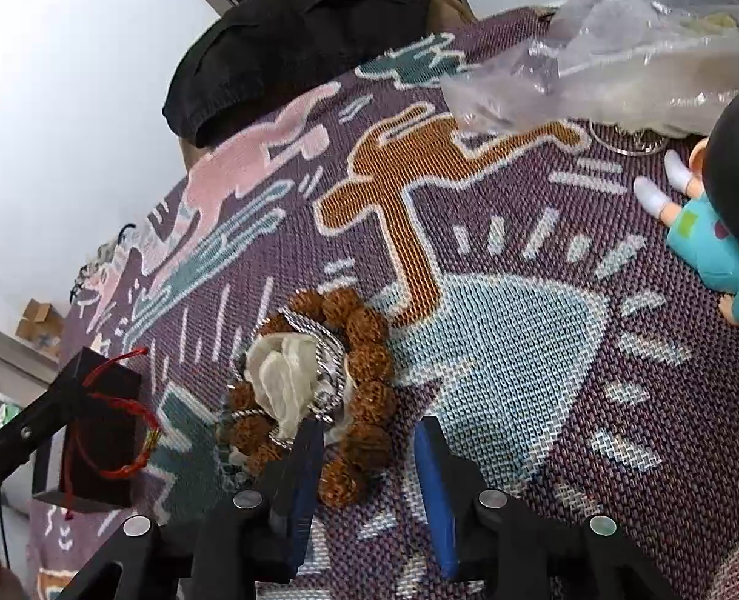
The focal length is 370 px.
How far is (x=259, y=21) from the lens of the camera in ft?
1.47

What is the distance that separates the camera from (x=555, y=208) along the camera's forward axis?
16.1cm

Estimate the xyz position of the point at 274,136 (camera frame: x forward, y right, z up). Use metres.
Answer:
(0.360, -0.098, 0.174)

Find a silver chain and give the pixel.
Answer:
(331, 366)

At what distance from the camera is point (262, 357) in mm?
166

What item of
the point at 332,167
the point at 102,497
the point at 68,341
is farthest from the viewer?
the point at 68,341

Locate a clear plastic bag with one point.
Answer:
[634, 39]

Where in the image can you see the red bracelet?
[119, 433]

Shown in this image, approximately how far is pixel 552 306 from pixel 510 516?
0.09 m

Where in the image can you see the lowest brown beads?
(357, 458)

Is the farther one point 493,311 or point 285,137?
point 285,137

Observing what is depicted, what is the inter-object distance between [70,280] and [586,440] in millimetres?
2568

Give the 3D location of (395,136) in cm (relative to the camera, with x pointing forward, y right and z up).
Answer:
(25.8, 1.9, 12.1)

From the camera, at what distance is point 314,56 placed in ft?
1.52

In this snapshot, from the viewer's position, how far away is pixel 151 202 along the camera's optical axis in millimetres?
1634

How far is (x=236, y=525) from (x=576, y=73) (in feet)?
0.59

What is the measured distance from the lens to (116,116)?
1.25 m

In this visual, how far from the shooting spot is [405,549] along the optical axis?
0.12m

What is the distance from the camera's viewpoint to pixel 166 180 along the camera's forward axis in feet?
5.19

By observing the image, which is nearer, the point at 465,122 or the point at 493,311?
the point at 493,311

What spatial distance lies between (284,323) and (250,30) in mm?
539
